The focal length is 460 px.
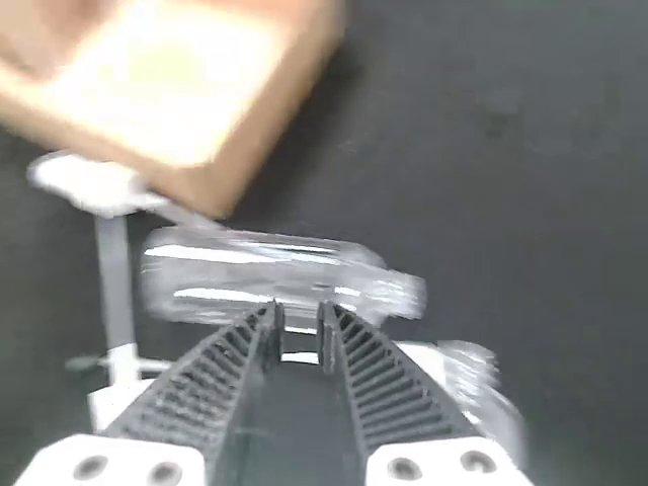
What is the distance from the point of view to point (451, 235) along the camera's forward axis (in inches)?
9.20

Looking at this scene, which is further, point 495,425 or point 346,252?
point 346,252

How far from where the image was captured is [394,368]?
0.335ft

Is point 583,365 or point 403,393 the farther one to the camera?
point 583,365

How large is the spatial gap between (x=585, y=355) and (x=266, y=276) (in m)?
0.153

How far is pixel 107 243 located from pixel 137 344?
0.056m

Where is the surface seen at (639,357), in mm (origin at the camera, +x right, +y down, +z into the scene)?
(147, 55, 210)

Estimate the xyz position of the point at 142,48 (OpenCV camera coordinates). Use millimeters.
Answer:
(-109, -117, 285)

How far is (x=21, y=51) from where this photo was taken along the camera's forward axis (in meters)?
0.273

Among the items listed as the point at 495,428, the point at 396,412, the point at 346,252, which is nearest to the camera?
the point at 396,412

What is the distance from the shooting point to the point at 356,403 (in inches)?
3.65

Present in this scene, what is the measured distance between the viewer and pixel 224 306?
0.727ft

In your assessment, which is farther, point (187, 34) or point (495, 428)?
point (187, 34)

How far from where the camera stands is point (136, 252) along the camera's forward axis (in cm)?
23.4

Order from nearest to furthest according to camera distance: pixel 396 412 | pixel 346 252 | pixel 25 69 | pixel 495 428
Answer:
pixel 396 412, pixel 495 428, pixel 346 252, pixel 25 69

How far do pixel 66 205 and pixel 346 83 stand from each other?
0.169m

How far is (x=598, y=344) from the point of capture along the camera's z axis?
21.3 cm

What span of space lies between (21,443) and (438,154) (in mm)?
246

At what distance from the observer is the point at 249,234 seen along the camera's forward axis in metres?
0.234

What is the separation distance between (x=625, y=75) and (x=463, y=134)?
0.347 ft

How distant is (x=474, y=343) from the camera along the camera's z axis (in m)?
0.214

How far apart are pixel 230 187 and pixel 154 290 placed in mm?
63

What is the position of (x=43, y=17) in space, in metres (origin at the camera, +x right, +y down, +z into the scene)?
(-0.162, -0.130, 0.270)
